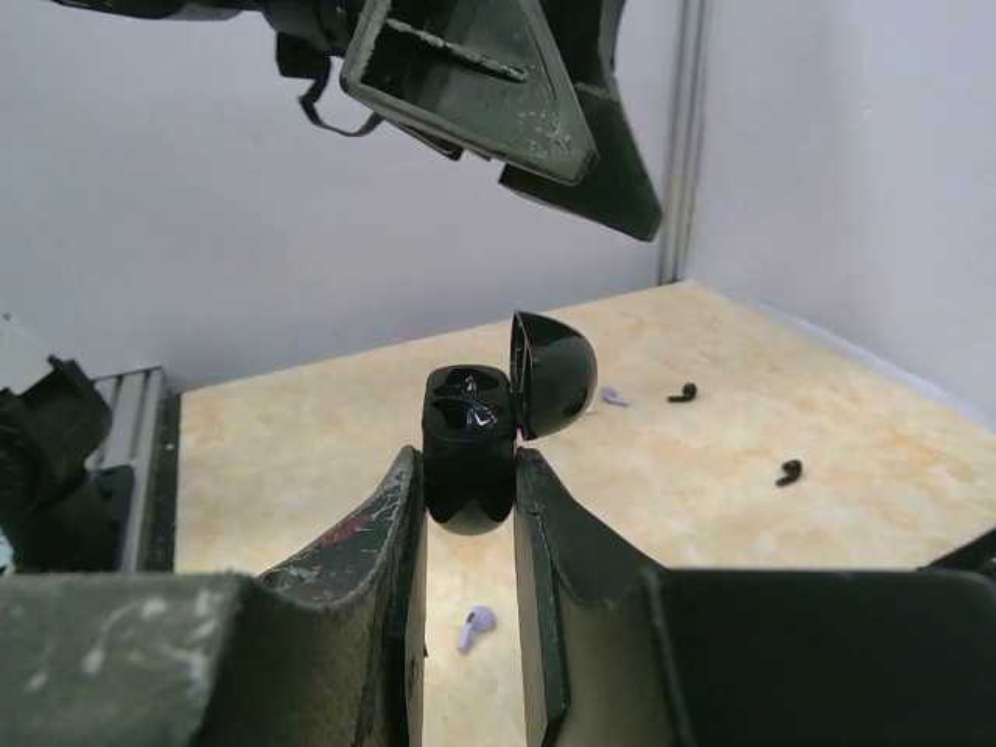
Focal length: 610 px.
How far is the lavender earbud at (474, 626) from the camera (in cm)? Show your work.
Actual size ≈ 3.1 cm
Endpoints: (457, 644), (491, 610)
Apparent size = sqrt((491 - 457)^2 + (644 - 610)^2) = 48 px
Depth = focal length * actual size / apparent size = 610 * 3.1 / 48 = 39.4 cm
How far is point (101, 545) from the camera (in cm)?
46.0
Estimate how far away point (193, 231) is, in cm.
68.3
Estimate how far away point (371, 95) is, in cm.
19.1
